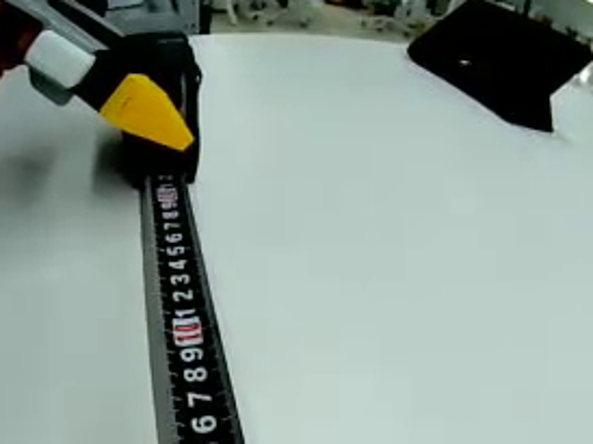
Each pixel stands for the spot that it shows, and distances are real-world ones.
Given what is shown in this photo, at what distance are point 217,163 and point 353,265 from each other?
11.9 centimetres

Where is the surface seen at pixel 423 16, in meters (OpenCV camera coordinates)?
(1.248, -2.080, 4.086)

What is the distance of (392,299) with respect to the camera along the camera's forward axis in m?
0.208

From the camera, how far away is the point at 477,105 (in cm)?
48.7

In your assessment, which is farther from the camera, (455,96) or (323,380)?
(455,96)

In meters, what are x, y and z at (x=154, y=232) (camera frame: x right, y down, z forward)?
(-0.066, 0.004, 0.208)

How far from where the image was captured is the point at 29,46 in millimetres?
197

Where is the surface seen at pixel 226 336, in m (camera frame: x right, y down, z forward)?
(-0.028, 0.046, 0.178)

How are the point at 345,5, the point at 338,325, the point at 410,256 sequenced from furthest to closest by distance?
1. the point at 345,5
2. the point at 410,256
3. the point at 338,325

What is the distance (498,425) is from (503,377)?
2.5cm

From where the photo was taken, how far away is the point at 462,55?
21.60 inches

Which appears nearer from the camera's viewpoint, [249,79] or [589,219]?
[589,219]

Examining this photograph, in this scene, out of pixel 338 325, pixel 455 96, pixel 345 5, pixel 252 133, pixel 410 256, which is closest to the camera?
pixel 338 325

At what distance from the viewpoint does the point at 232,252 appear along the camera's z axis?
221 millimetres

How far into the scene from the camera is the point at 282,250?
22.7 centimetres

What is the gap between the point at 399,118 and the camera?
0.401m

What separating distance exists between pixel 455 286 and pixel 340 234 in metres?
0.065

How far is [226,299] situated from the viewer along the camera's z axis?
194mm

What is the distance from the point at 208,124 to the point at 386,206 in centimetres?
15.2

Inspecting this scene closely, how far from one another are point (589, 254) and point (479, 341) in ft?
0.503

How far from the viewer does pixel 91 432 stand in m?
0.135

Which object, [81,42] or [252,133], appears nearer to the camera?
[81,42]

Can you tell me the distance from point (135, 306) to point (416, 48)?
0.569 meters
